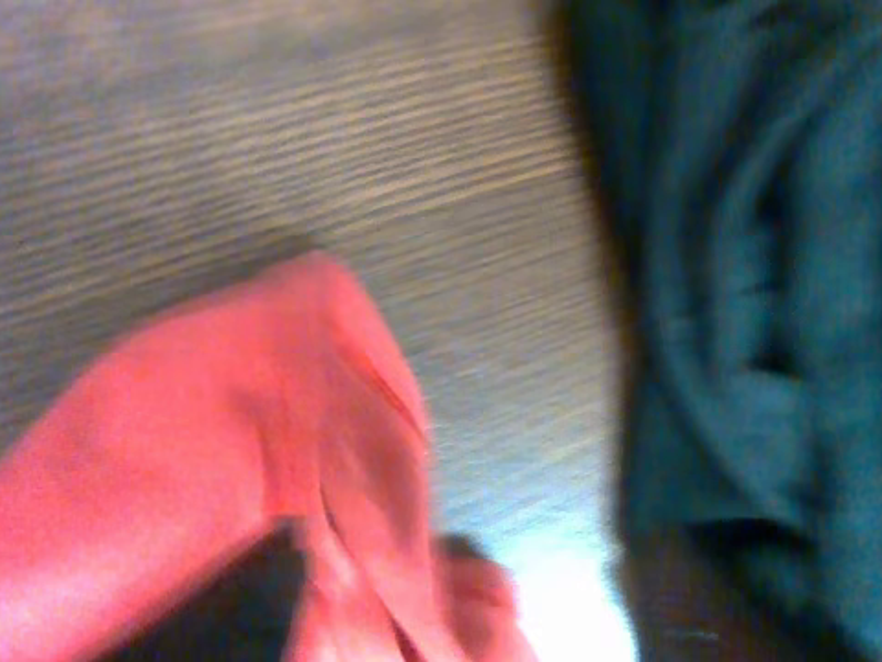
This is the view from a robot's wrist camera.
Query: pointing line of jaws within 3 centimeters of the cloth at 239,425
Result: no
Query: How deep is the cloth at 239,425 relative to the fingertips, in the gripper's pointing direction? No need to be exact.
Result: about 3 centimeters
